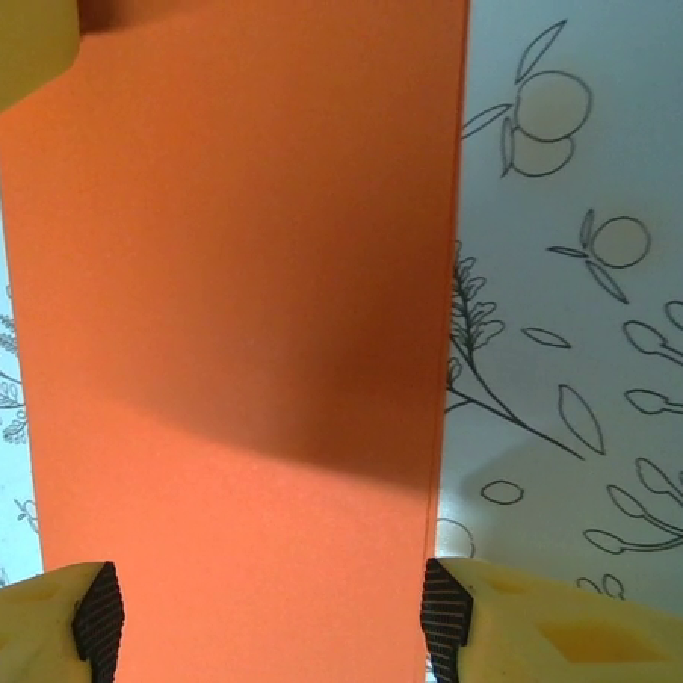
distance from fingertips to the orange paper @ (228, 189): 6.7 centimetres
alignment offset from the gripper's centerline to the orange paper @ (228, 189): 0.7 centimetres left; 5.5 centimetres up
